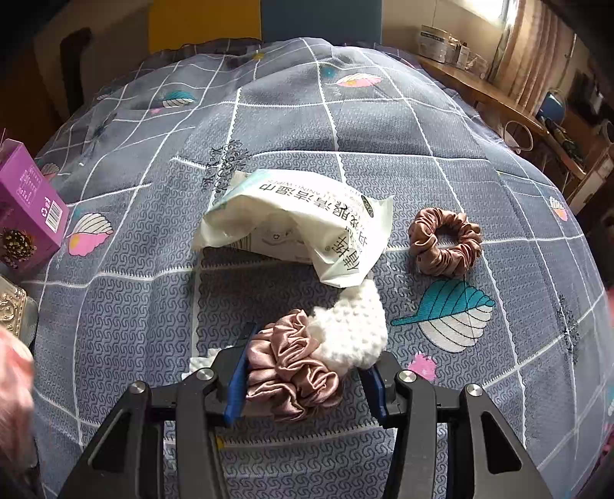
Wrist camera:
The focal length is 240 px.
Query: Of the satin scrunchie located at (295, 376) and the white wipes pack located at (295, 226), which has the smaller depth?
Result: the satin scrunchie
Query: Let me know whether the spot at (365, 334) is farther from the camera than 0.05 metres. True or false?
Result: true
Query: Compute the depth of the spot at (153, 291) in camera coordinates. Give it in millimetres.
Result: 132 millimetres
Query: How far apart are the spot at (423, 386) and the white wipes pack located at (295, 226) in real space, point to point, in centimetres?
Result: 9.1 centimetres
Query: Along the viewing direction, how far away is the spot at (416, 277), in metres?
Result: 0.141 metres
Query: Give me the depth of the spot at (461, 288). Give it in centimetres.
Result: 13.8 centimetres
